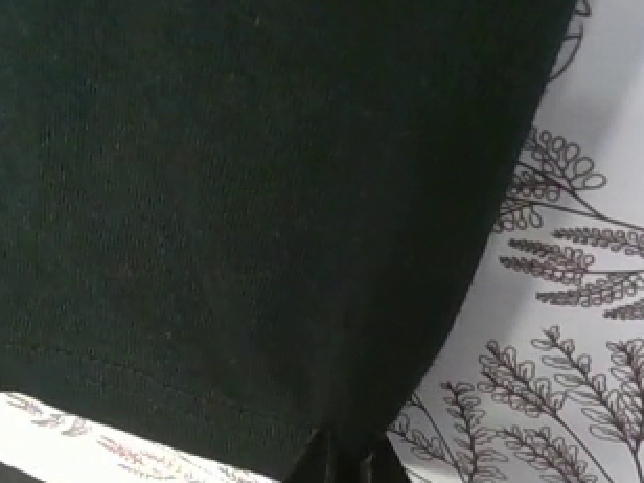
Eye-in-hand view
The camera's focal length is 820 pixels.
### Need the camera-distance difference: the black hem at (352,458) minus pixel (461,122). Give it in millimeters. Tell me briefly.
Just about 27 mm.

### Need the camera-distance difference: pixel (584,469) minus pixel (199,17). Give it in millimeters. Tell me briefly.
Just about 22 mm.

### Need the camera-distance difference: pixel (57,287) minus pixel (191,128). Give it in millimeters. Tell me briefly.
Just about 34 mm.

### How far is pixel (191,128) to the black hem at (352,458) (millimeters)? Answer in a sentence.
It comes to 55 mm.

### How much is the distance from pixel (34,162) to pixel (584,469) (millimeters)? Tell me briefly.
Close to 101 mm.

### Estimate the distance between the camera and pixel (34,162). Give it in millimeters. Tell me briefly.
Maybe 135 mm.

